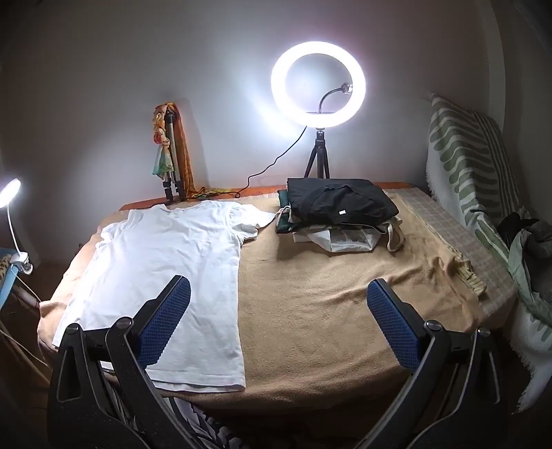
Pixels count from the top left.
**Question:** Is pixel (380, 72) at a shallower depth than pixel (357, 200)? Return a boolean.
**Answer:** False

**Question:** Does the gap between the lens and pixel (273, 49) exceed 89 centimetres? Return a boolean.
**Answer:** False

**Question:** How far back from the lens is pixel (118, 102)?
**Answer:** 50.0 centimetres

